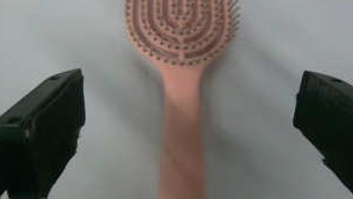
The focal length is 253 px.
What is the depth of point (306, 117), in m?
0.09
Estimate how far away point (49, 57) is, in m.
0.17
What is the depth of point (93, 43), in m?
0.17
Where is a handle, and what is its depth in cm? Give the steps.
Position in the image: (182, 161)
Edges: (163, 135), (202, 135)
Size in the image = 202 − 163 = 39 px
Actual size ≈ 2.3 cm
Distance from the camera = focal length × actual size / size in the image = 253 × 2.3 / 39 = 14.9 cm
